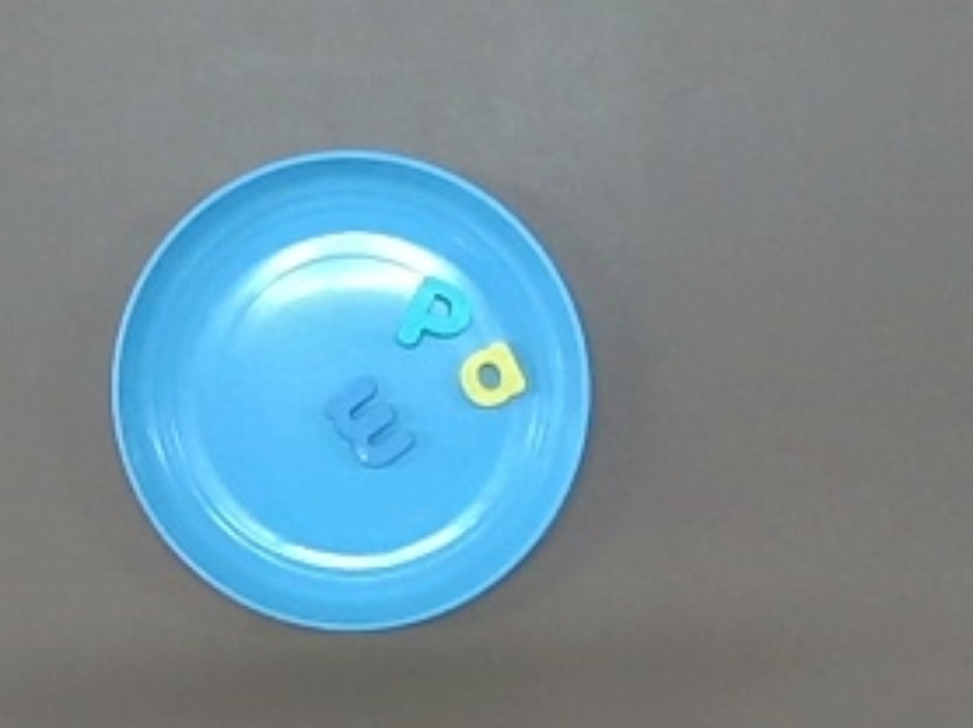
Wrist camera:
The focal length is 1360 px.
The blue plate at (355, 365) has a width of 19.7 centimetres.
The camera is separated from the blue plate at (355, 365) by 57.7 centimetres.
